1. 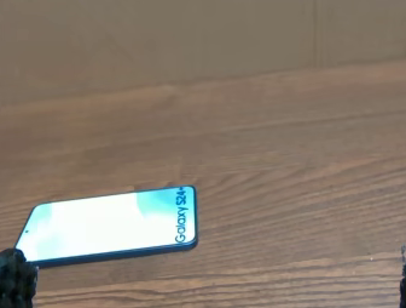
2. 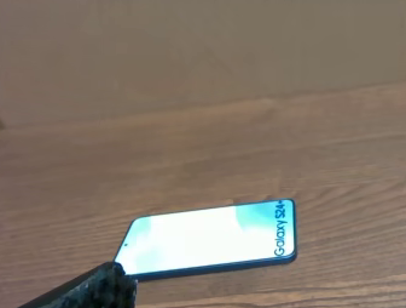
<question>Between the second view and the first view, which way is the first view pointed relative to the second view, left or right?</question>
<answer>right</answer>
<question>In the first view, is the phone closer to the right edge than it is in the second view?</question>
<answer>no</answer>
